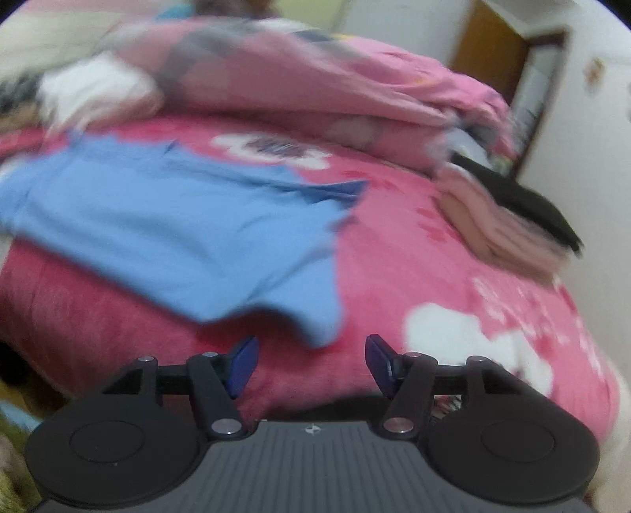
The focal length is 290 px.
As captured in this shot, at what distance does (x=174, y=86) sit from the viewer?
1.798ft

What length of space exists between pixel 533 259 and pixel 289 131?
64.8 cm

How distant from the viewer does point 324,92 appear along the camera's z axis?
1.837 ft

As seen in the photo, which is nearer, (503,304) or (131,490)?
(131,490)

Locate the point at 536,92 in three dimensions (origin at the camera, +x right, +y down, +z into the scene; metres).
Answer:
(2.235, -1.774, 1.887)

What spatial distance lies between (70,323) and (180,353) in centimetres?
9.7

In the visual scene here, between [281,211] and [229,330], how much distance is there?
15.7 cm

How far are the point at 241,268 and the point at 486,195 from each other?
39.0 cm

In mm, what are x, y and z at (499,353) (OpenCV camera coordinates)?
(173, 78, 227)

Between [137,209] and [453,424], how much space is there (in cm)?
29.9

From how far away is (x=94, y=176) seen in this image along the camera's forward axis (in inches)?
10.91

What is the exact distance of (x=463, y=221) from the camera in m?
0.488

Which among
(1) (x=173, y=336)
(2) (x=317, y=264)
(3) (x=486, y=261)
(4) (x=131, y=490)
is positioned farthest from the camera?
(3) (x=486, y=261)

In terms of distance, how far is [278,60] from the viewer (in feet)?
1.627

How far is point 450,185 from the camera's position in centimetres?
54.0

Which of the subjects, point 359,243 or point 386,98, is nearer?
point 359,243

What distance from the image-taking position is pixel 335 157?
0.638 metres

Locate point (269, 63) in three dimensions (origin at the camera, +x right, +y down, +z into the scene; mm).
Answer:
(-91, -430, 500)

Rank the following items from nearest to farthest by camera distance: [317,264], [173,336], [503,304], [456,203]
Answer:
[173,336] → [317,264] → [503,304] → [456,203]

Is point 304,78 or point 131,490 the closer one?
point 131,490

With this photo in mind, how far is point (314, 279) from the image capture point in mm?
230

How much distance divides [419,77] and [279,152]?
45.2 centimetres

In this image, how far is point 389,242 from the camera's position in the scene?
0.348 m
